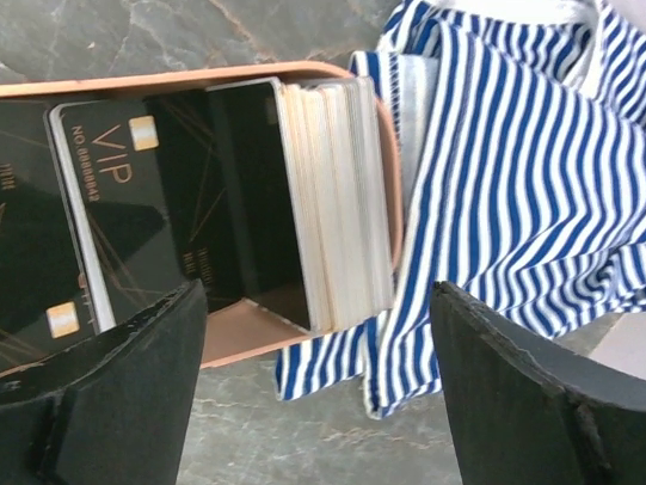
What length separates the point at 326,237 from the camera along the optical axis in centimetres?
17.3

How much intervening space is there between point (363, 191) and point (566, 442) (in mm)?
118

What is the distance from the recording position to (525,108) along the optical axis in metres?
0.231

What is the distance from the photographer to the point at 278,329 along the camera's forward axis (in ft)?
0.654

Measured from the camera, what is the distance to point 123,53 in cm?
18.7

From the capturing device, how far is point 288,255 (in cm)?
17.8

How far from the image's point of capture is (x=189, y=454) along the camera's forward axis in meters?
0.236

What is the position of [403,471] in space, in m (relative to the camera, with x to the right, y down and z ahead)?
(0.046, 0.132, 0.300)

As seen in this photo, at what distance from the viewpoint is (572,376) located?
0.260ft

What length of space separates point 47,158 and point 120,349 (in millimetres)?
99

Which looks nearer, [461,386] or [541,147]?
[461,386]

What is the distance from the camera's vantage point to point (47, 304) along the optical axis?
0.172m

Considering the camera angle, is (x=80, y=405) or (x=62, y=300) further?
(x=62, y=300)

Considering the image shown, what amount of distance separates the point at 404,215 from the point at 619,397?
0.153 m

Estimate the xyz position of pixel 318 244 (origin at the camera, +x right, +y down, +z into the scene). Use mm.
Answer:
(-2, 1, 172)

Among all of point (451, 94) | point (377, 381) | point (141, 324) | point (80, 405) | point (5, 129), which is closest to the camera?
point (80, 405)

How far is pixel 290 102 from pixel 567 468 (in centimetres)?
12.4

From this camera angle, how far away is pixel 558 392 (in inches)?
2.82

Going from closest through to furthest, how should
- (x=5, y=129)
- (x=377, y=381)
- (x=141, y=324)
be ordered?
(x=141, y=324)
(x=5, y=129)
(x=377, y=381)

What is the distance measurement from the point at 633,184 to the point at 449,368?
183 mm

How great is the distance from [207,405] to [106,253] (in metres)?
0.091

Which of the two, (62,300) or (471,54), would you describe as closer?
(62,300)

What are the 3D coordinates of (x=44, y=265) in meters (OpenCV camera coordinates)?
(-0.092, 0.008, 0.170)
